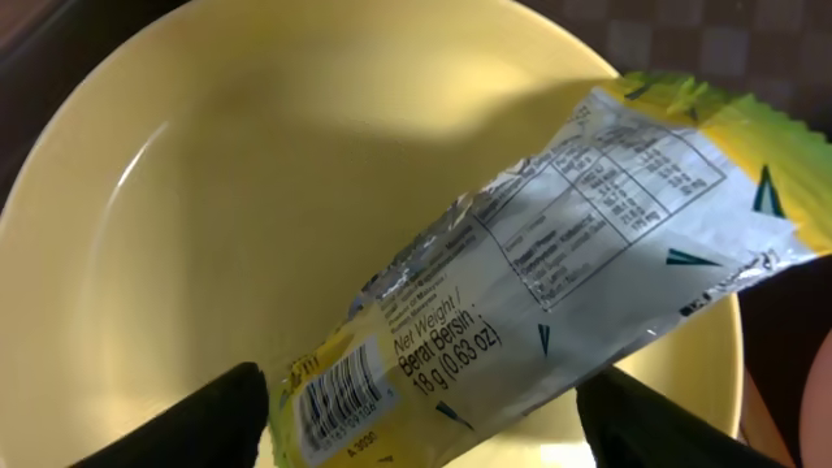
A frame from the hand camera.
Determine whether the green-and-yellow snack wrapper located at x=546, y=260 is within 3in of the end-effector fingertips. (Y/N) Y
